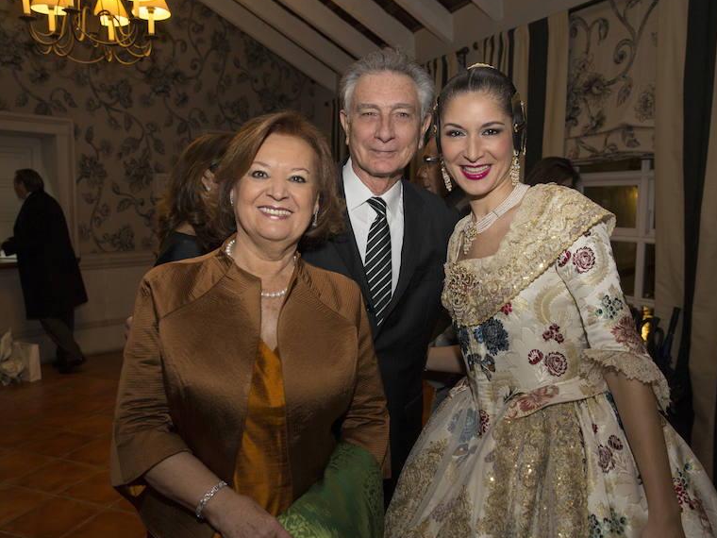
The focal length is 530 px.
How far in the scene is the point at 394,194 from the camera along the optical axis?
165cm

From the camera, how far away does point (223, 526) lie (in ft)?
3.51

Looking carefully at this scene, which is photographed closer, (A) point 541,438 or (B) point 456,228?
(A) point 541,438

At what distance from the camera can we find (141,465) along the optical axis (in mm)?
1088

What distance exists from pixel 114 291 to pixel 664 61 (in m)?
5.55

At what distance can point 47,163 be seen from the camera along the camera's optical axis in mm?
5457

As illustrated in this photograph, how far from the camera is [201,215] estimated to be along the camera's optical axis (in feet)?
5.36

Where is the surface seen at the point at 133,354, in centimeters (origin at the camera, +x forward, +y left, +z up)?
(112, 48, -18)

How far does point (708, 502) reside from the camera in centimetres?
113

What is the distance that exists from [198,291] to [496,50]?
3888mm

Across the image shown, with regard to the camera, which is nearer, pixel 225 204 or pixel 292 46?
pixel 225 204

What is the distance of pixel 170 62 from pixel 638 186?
5.02 metres

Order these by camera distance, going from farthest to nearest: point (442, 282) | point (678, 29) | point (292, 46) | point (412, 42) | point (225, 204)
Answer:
point (292, 46) > point (412, 42) > point (678, 29) > point (442, 282) > point (225, 204)

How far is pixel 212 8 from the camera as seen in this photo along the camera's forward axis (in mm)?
6060

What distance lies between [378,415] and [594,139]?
3.03m

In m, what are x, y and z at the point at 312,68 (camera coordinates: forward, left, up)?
(6.81, 0.59, 2.59)

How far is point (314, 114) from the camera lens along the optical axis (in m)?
7.36

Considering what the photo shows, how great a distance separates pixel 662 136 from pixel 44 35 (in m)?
4.91

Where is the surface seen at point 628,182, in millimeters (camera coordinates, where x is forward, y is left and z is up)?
(3695, -1908, 609)

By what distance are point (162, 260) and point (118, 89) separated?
15.9 feet

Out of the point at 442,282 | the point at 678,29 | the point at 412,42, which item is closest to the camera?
the point at 442,282

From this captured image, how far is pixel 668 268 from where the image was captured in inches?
121

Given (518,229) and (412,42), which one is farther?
(412,42)
